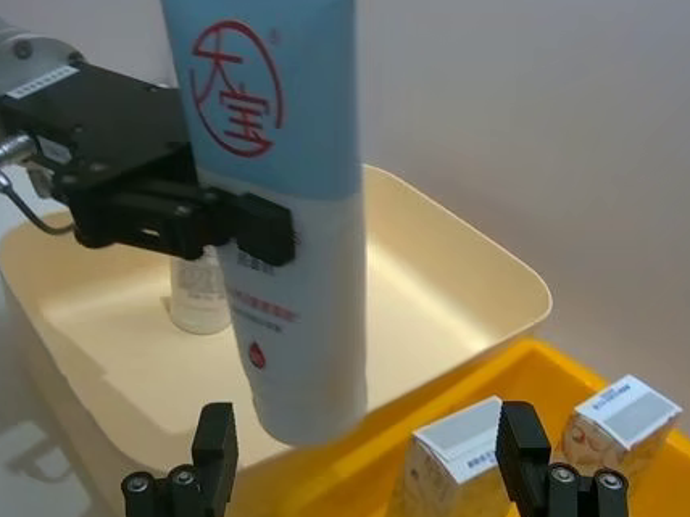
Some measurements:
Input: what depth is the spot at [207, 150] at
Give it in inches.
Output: 7.7in
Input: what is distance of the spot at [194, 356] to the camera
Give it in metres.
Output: 0.459m
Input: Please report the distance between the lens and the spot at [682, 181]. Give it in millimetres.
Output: 440mm
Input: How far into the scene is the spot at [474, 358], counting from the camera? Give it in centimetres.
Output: 40.1cm
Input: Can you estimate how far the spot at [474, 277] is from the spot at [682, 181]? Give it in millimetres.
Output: 172mm
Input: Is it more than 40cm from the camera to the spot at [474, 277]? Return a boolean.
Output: true
